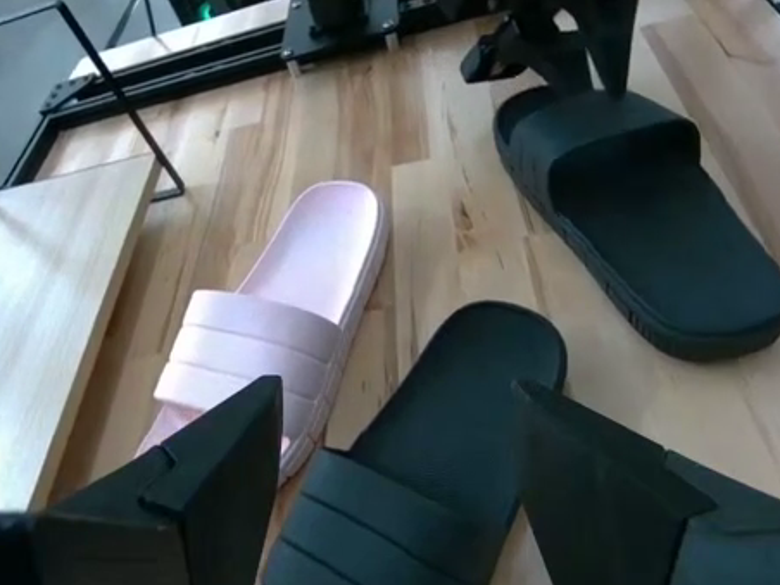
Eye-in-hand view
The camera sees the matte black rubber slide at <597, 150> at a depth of 33.9 cm.
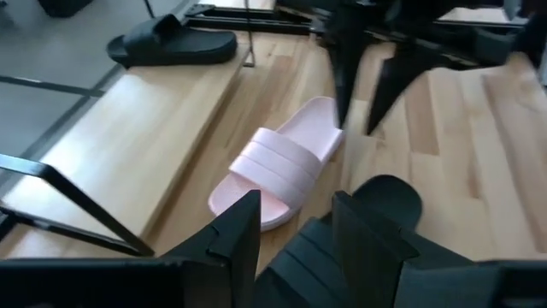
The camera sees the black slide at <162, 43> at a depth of 48.9 cm.
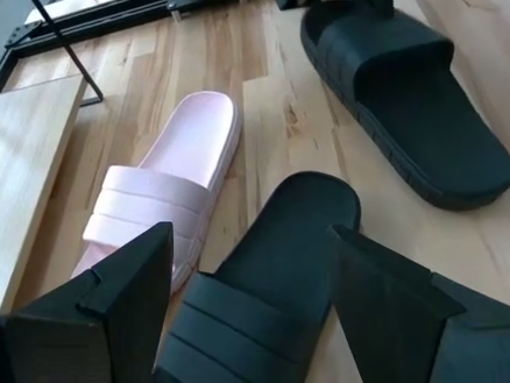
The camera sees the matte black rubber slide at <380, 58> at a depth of 33.4 cm.
